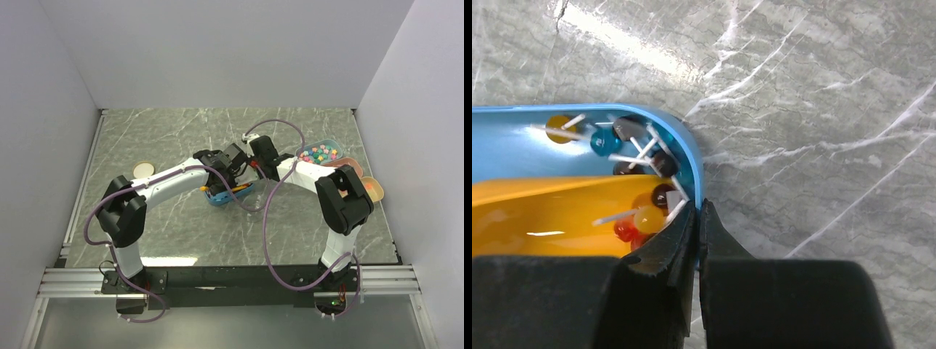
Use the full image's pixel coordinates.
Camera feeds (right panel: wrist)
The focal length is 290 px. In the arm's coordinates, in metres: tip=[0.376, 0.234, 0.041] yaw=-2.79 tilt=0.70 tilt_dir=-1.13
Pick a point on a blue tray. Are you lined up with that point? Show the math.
Blue tray: at (689, 155)
Spot straight below the gripper: (704, 195)
Offset right in the picture ≈ -0.004 m
Offset up in the picture ≈ 0.028 m
Picture right, in the arm's axes = (cos(yaw), sin(yaw)) = (cos(-2.79), sin(-2.79)) = (-0.939, -0.344)
Picture up, in the arm's axes = (-sin(yaw), cos(yaw)) = (0.344, -0.939)
Move = offset right × picture right + offset up × picture up = -0.004 × (-0.939, -0.344) + 0.028 × (0.344, -0.939) = (0.013, -0.025) m
Goal = tip + move = (0.376, 0.234) + (0.013, -0.025) = (0.389, 0.209) m
Distance to move = √(0.013² + (-0.025)²) = 0.028 m
Lined up (within 0.02 m)? 0.028 ≥ 0.02, so no
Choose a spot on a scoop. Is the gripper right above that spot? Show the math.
Scoop: at (544, 217)
Spot straight below the gripper: (704, 195)
Offset right in the picture ≈ -0.098 m
Offset up in the picture ≈ -0.013 m
Picture right, in the arm's axes = (cos(yaw), sin(yaw)) = (cos(-2.79), sin(-2.79)) = (-0.939, -0.344)
Picture up, in the arm's axes = (-sin(yaw), cos(yaw)) = (0.344, -0.939)
Move = offset right × picture right + offset up × picture up = -0.098 × (-0.939, -0.344) + (-0.013) × (0.344, -0.939) = (0.088, 0.046) m
Goal = tip + move = (0.376, 0.234) + (0.088, 0.046) = (0.464, 0.280) m
Distance to move = √(0.088² + 0.046²) = 0.099 m
Lined up (within 0.02 m)? 0.099 ≥ 0.02, so no
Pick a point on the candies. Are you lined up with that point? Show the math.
Candies: at (628, 138)
Spot straight below the gripper: (704, 195)
Offset right in the picture ≈ -0.041 m
Offset up in the picture ≈ 0.036 m
Picture right, in the arm's axes = (cos(yaw), sin(yaw)) = (cos(-2.79), sin(-2.79)) = (-0.939, -0.344)
Picture up, in the arm's axes = (-sin(yaw), cos(yaw)) = (0.344, -0.939)
Move = offset right × picture right + offset up × picture up = -0.041 × (-0.939, -0.344) + 0.036 × (0.344, -0.939) = (0.051, -0.020) m
Goal = tip + move = (0.376, 0.234) + (0.051, -0.020) = (0.427, 0.214) m
Distance to move = √(0.051² + (-0.020)²) = 0.055 m
Lined up (within 0.02 m)? 0.055 ≥ 0.02, so no
